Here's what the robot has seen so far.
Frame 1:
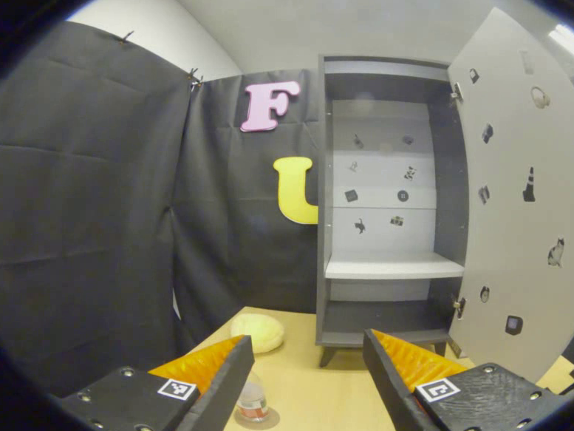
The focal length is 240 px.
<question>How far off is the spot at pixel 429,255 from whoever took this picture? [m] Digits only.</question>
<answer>0.670</answer>
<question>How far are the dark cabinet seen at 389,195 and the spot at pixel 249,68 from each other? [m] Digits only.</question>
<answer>2.652</answer>
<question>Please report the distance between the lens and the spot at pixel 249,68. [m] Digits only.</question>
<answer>2.339</answer>
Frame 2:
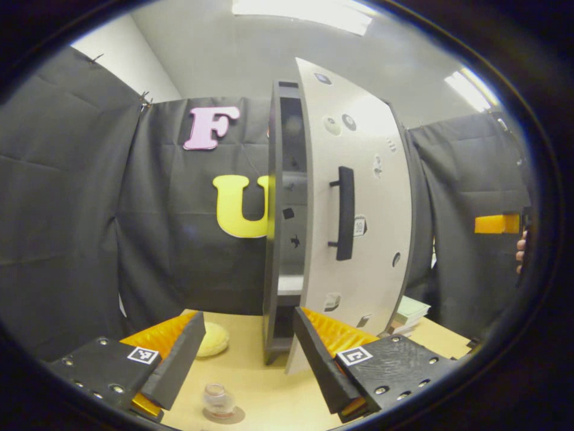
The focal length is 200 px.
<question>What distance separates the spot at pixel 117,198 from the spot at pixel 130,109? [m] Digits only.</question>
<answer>0.605</answer>
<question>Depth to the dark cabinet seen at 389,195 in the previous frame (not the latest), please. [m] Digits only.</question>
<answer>0.759</answer>
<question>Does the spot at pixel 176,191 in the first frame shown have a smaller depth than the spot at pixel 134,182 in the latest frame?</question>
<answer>no</answer>
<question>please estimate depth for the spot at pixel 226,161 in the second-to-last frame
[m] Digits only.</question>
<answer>1.059</answer>
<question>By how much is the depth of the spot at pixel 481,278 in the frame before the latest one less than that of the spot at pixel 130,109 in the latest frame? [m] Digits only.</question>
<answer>0.280</answer>
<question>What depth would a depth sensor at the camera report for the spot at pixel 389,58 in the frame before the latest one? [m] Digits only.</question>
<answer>0.469</answer>
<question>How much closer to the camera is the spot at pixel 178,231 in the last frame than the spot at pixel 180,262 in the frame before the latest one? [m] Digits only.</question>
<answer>0.266</answer>
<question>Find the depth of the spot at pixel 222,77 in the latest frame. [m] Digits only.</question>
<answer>1.725</answer>
